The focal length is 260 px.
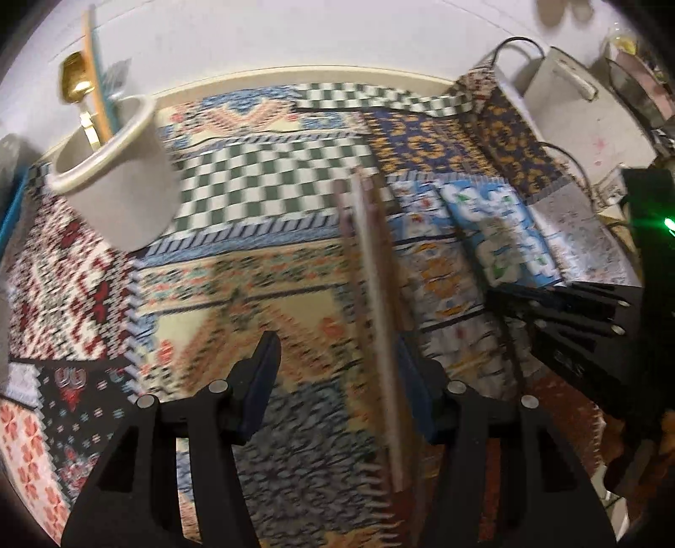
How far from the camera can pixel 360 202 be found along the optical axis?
199 millimetres

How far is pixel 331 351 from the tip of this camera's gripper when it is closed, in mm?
23

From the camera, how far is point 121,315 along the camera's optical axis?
0.444 feet

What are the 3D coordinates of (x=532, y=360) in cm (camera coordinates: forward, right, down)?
(16.0, 16.0, 7.3)

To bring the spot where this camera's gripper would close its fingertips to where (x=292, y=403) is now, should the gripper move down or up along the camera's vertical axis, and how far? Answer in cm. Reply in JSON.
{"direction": "down", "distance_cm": 4.1}

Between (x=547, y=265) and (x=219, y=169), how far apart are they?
338mm

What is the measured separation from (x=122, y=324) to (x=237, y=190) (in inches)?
5.41

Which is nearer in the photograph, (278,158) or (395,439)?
(395,439)

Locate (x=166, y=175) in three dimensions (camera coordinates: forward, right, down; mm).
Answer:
(148, -124, -69)

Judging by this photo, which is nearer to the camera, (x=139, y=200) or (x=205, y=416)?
(x=205, y=416)

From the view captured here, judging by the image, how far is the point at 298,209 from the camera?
19.1 cm

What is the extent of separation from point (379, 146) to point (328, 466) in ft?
0.895

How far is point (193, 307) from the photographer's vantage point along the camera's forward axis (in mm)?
148

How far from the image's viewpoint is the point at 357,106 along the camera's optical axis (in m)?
0.267

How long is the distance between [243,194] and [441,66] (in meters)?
0.337

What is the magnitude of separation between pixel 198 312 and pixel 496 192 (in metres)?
0.306

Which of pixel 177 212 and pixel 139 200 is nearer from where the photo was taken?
pixel 139 200

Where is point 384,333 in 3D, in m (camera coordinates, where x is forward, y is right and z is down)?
(0.156, 0.029, 0.038)

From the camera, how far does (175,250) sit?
6.42 inches

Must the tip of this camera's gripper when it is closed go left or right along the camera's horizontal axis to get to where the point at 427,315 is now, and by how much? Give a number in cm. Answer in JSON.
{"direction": "right", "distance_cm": 6.1}

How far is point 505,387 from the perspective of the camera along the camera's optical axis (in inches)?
5.88

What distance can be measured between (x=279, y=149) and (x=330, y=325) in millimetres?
166

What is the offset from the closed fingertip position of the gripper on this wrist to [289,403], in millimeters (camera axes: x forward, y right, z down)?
(2, -28, 41)

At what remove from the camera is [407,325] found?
16.3cm

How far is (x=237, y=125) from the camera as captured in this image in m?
0.229

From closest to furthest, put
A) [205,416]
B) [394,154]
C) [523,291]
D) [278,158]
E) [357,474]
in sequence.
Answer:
1. [205,416]
2. [357,474]
3. [523,291]
4. [278,158]
5. [394,154]

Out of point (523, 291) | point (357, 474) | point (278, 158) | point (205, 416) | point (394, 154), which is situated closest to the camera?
point (205, 416)
